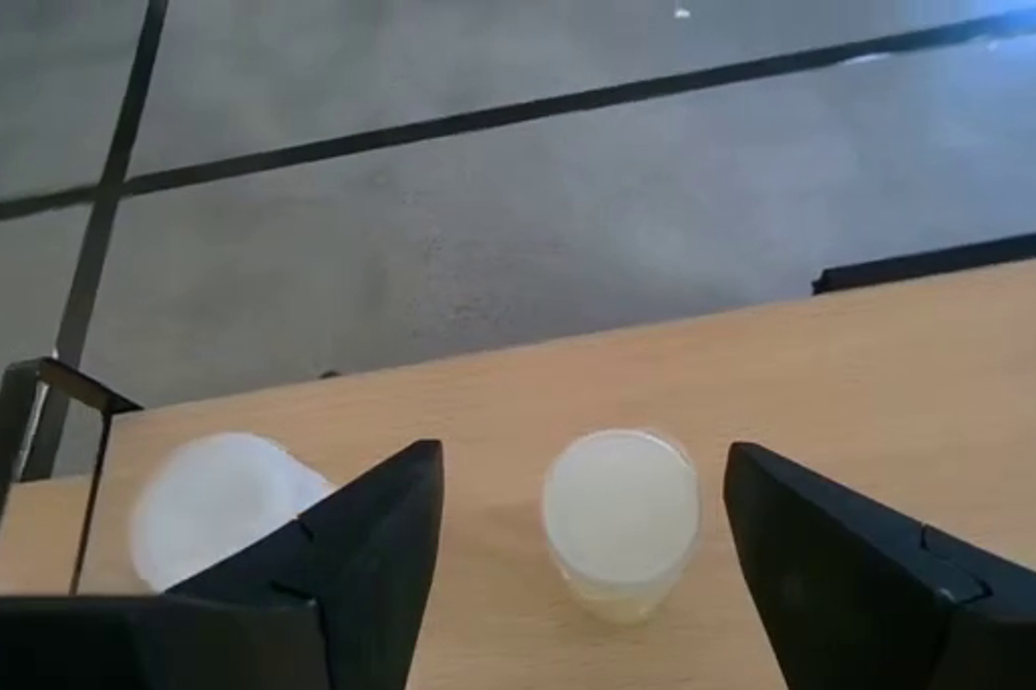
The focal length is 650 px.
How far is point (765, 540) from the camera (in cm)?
9.0
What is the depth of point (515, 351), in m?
0.19
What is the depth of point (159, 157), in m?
1.73
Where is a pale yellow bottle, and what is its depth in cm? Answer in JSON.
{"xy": [620, 515], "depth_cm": 10.6}
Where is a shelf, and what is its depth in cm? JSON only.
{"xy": [922, 383], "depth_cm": 17.3}
